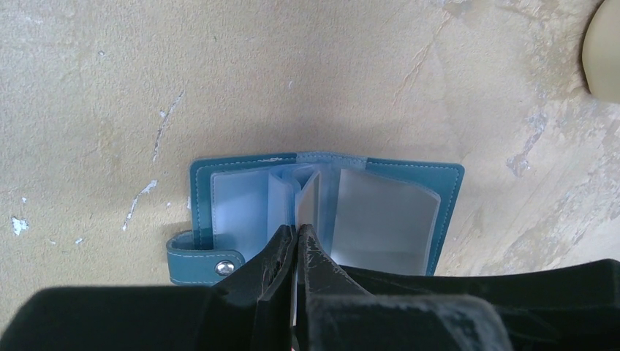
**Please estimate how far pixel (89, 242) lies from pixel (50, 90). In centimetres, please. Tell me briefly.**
approx 7.2 cm

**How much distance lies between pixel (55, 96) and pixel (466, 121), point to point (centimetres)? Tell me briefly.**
Approximately 23.9 cm.

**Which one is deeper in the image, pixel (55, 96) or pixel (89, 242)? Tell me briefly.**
pixel (89, 242)

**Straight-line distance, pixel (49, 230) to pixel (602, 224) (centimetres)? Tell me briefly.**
roughly 55.8 cm

